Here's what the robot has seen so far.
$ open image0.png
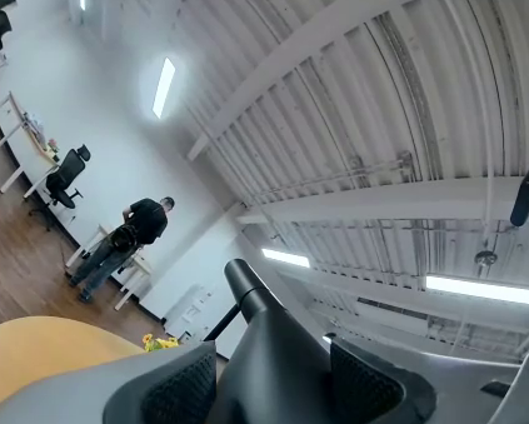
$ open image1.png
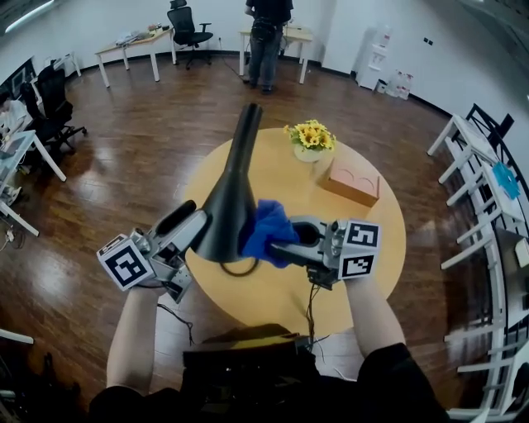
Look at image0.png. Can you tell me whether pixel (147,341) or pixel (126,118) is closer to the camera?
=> pixel (147,341)
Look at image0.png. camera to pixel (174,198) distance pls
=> 3.55m
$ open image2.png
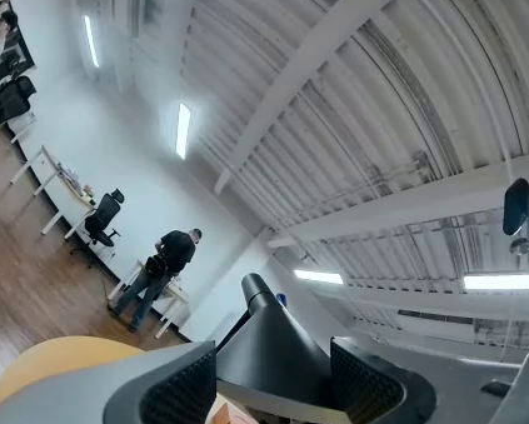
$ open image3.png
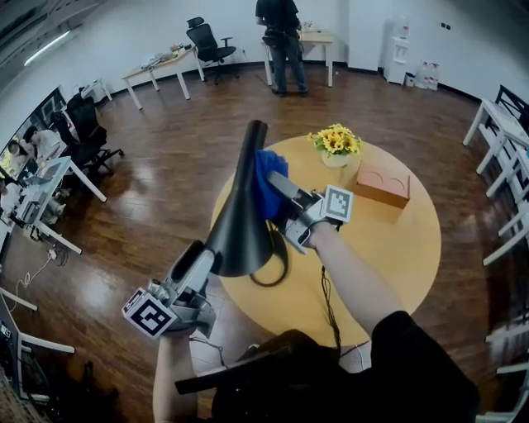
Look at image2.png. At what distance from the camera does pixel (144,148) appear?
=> 3.62m
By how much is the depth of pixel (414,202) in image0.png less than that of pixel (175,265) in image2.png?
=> 1.13m
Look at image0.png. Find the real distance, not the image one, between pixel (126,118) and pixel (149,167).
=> 1.06m
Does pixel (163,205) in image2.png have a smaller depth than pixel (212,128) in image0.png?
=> nope
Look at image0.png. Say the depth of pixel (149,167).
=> 3.30m
